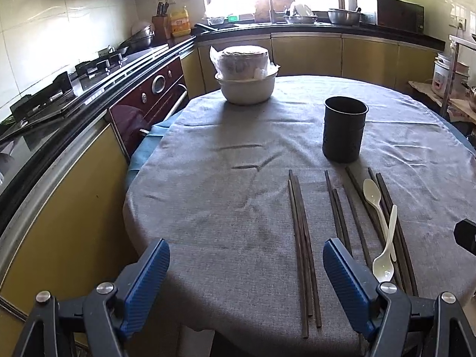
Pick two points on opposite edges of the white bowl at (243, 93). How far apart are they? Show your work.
Actual size ≈ 15.3 cm
Edge pixels: (221, 91), (274, 85)
Apparent size = sqrt((274 - 221)^2 + (91 - 85)^2) = 53 px
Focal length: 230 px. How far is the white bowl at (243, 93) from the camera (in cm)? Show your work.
Distance from the camera = focal length * actual size / apparent size = 230 * 15.3 / 53 = 66.4 cm
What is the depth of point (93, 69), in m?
0.70
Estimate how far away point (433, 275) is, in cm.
21.4
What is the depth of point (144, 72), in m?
0.60
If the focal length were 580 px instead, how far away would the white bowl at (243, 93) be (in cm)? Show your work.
Distance from the camera = focal length * actual size / apparent size = 580 * 15.3 / 53 = 167.4 cm
